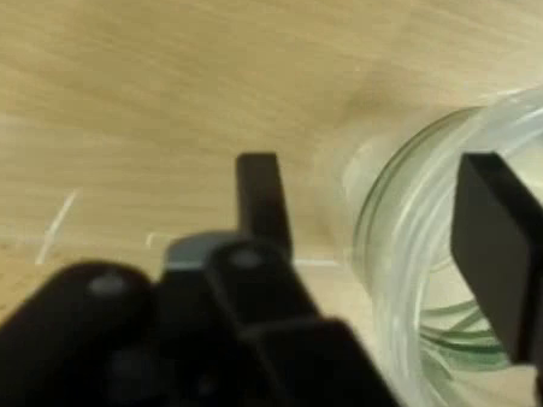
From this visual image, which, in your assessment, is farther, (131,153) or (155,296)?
(131,153)

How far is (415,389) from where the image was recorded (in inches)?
10.23

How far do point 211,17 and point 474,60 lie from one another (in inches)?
3.45

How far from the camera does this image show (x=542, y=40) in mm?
293

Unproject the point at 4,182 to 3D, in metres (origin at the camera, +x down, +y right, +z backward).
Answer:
(-0.007, -0.082, -0.269)

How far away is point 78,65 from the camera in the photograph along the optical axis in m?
0.27

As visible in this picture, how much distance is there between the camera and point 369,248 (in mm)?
269

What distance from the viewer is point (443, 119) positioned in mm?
287

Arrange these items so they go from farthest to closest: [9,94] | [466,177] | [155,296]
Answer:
[9,94] > [466,177] > [155,296]

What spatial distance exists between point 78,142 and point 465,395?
152 millimetres

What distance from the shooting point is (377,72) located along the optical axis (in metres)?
0.28

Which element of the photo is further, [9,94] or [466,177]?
[9,94]

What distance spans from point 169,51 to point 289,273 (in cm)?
16.4

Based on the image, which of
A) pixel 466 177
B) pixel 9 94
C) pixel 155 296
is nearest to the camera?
pixel 155 296

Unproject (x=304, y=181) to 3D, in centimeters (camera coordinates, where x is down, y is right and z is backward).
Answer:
(-0.7, 1.0, -28.6)

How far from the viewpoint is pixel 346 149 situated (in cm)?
28.6

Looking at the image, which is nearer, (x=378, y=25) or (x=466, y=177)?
(x=466, y=177)

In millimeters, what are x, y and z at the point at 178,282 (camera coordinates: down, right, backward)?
(12, -14, -130)

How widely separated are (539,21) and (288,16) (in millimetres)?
84

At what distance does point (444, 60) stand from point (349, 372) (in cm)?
21.1

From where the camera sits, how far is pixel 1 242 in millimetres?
271

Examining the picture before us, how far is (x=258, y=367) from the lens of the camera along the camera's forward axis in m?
0.10

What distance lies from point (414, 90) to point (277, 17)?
0.167ft
